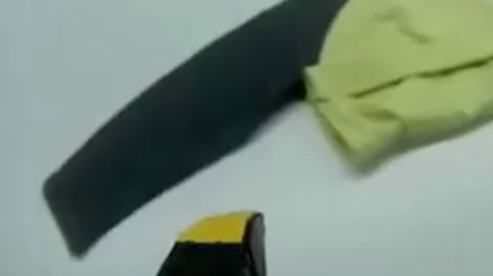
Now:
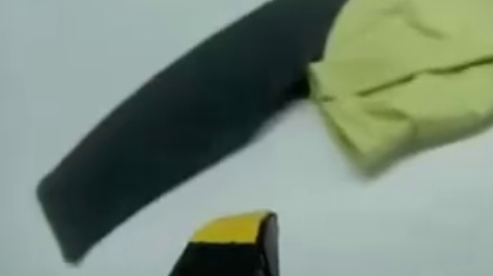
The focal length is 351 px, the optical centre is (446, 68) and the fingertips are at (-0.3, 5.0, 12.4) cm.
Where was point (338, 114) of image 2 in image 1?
[333, 116]
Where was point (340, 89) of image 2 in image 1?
[334, 91]
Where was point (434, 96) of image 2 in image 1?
[423, 98]
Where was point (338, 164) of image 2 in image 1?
[332, 162]
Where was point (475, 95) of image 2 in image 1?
[463, 96]
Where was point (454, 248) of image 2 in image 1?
[443, 242]
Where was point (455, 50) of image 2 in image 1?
[445, 54]
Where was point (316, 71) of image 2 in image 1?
[312, 75]
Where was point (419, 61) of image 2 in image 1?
[409, 65]
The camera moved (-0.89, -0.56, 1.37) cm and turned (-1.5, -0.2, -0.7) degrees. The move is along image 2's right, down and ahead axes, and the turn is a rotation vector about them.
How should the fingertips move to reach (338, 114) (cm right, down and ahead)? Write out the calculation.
Match in image 1: (333, 116)
Lens distortion: too large to triangulate
Estimated depth: about 27.4 cm
Right of the camera: about -8.8 cm
Down from the camera: about 3.8 cm
From the fingertips = (right, down, depth) - fingertips = (-8.8, 3.8, 27.4) - (-0.3, 5.0, 12.4) = (-8.5, -1.2, 15.0) cm
Between the fingers? no
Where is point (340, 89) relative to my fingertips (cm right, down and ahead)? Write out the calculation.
Match in image 1: (334, 91)
Lens distortion: small
With the camera's turn undone = (334, 91) rotated by (1.5, 0.2, 0.7) degrees = (335, 80)
Disparity in y = 80 - 89 = -9 px, too small to triangulate
Estimated depth: about 29.0 cm
Right of the camera: about -9.0 cm
Down from the camera: about 1.8 cm
From the fingertips = (right, down, depth) - fingertips = (-9.0, 1.8, 29.0) - (-0.3, 5.0, 12.4) = (-8.7, -3.2, 16.6) cm
Between the fingers? no
